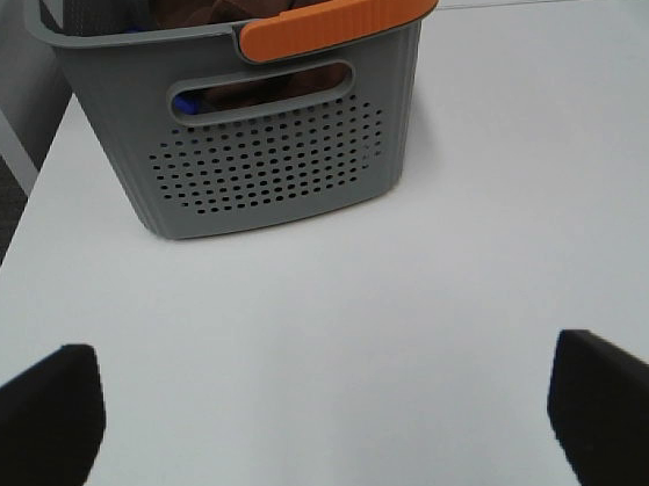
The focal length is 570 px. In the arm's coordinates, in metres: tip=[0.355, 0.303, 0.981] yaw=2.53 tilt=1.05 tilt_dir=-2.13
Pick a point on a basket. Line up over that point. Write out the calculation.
Basket: at (279, 171)
Going straight down, the gripper lands: below the picture
Offset right in the picture ≈ -0.042 m
Offset up in the picture ≈ 0.254 m
Picture right, in the arm's axes = (cos(yaw), sin(yaw)) = (cos(2.53), sin(2.53)) = (-0.819, 0.574)
Picture up, in the arm's axes = (-sin(yaw), cos(yaw)) = (-0.574, -0.819)
Move = offset right * picture right + offset up * picture up = -0.042 * (-0.819, 0.574) + 0.254 * (-0.574, -0.819) = (-0.111, -0.232) m
Target = tip + move = (0.355, 0.303) + (-0.111, -0.232) = (0.244, 0.071) m
Length of the move = sqrt((-0.111)^2 + (-0.232)^2) = 0.257 m
Lined up before the move (within 0.02 m)? 0.257 >= 0.02, so no
